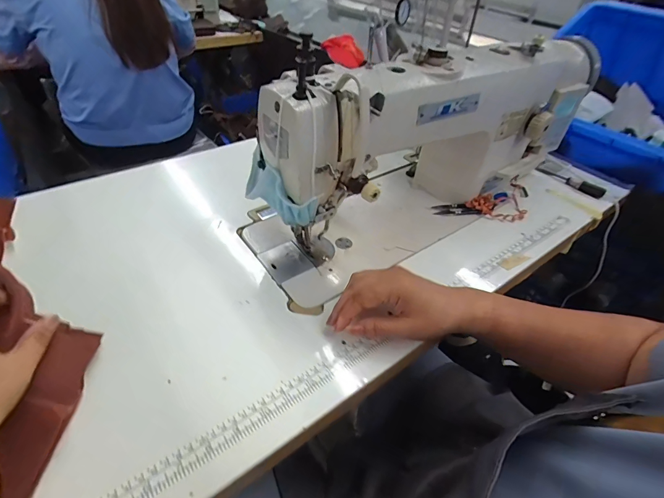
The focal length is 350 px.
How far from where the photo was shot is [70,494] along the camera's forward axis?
276 mm

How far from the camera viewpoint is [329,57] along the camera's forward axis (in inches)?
45.77

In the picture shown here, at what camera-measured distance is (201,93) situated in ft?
5.454

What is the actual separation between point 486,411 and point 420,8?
1.041m

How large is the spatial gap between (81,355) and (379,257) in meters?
0.361

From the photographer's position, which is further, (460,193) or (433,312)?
(460,193)

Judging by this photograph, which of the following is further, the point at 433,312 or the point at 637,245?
the point at 637,245

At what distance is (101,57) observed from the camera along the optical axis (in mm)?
877

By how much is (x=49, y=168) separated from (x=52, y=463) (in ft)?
5.399

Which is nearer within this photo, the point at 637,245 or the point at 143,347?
the point at 143,347

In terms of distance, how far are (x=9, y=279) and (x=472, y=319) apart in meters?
0.456

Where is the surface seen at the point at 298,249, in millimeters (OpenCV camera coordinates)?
(-46, 0, 491)

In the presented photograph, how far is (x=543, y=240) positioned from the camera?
53.3cm

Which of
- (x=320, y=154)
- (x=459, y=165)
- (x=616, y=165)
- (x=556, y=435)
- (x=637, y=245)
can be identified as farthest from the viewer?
(x=637, y=245)

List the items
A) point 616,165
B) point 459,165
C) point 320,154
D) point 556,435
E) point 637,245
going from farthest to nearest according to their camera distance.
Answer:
1. point 637,245
2. point 616,165
3. point 459,165
4. point 320,154
5. point 556,435

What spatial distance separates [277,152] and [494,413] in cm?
45.1

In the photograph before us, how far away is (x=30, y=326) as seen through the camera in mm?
334

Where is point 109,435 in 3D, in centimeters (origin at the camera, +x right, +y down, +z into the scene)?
(-19.3, 16.2, 30.8)

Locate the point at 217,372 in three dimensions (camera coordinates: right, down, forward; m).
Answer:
(-0.115, 0.124, 0.355)

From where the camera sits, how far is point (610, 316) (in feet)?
1.239

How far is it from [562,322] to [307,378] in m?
0.271

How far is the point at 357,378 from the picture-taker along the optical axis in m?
0.359

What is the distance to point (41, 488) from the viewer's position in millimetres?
277
